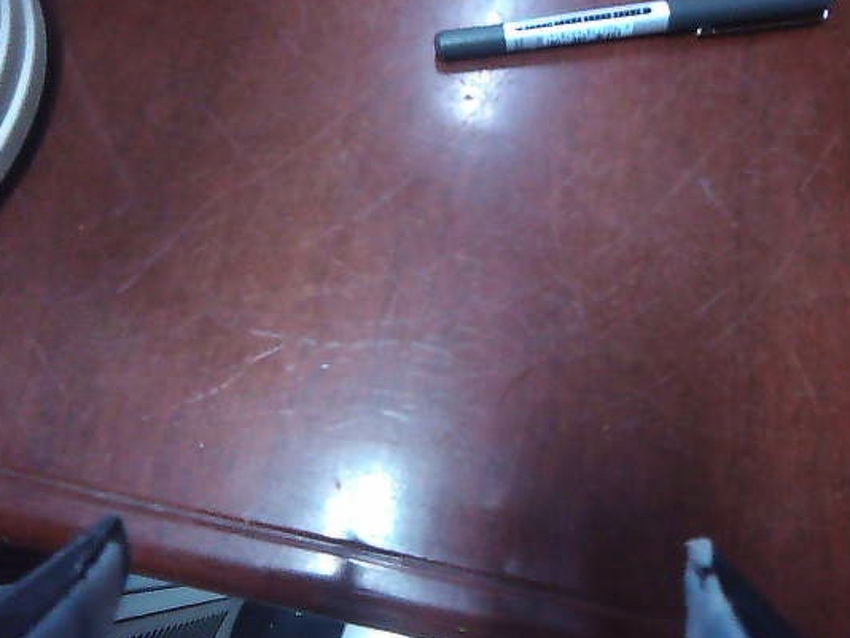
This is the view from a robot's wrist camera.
With respect to the fingers, the black pen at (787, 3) is located on the right.
For the arm to point straight at the black pen, its up/down shift in the gripper's own frame is 38 millimetres up.
The photo places the black pen at a depth of 242 millimetres.
